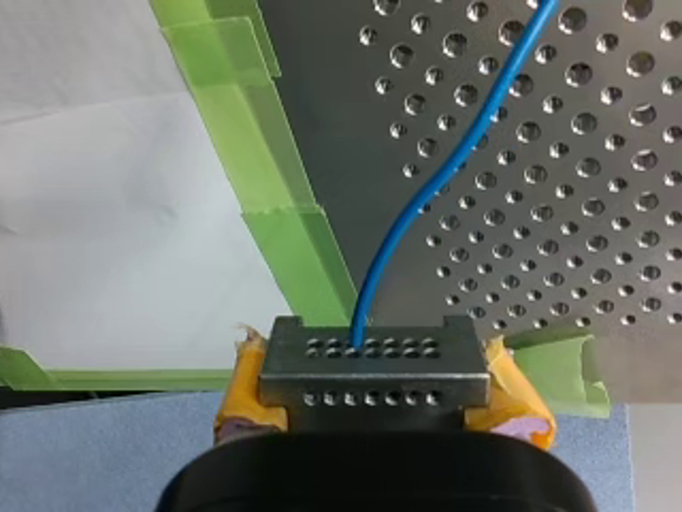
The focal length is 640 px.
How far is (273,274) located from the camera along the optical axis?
0.346 metres

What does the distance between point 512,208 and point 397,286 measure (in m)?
0.078

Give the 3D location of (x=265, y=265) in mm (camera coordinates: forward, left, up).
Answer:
(344, 40, -5)

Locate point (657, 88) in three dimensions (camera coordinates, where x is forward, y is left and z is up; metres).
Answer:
(0.225, -0.111, 0.059)

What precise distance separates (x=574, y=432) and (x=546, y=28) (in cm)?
29.0

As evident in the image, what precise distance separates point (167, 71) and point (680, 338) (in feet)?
0.870

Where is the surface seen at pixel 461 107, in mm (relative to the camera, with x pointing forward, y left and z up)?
(249, -47, 57)

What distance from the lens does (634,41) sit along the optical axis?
0.711ft

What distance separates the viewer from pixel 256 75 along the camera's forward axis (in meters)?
0.263

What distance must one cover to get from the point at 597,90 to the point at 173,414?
14.52 inches

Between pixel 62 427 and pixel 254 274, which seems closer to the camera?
pixel 254 274

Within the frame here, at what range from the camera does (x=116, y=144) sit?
0.313m

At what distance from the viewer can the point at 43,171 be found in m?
0.344

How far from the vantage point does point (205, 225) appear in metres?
0.334

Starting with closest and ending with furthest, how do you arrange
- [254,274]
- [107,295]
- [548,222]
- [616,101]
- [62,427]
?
1. [616,101]
2. [548,222]
3. [254,274]
4. [107,295]
5. [62,427]

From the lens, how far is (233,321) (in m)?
0.389

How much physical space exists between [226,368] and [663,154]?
297 millimetres

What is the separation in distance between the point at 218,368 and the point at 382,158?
0.221 metres

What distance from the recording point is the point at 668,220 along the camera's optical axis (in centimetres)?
26.3

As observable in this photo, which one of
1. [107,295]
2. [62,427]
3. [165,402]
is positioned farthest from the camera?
[62,427]

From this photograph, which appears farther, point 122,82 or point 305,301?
point 305,301

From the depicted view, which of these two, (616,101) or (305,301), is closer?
(616,101)

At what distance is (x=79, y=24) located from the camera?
27.2 centimetres
